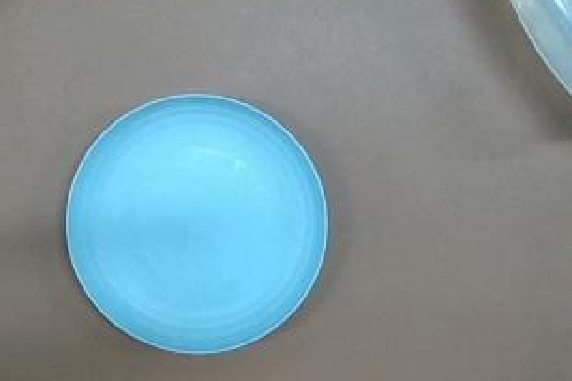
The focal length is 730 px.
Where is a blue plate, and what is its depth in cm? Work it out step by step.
Location: (195, 213)
Edges: (104, 131), (287, 314)
Size in the image = √((287 − 104)² + (314 − 131)²) = 259 px
Physical size ≈ 20.0 cm
Distance from the camera = focal length × physical size / size in the image = 730 × 20.0 / 259 = 56.4 cm
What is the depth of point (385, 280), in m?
0.586
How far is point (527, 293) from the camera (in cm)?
58.9
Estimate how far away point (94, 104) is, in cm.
55.9
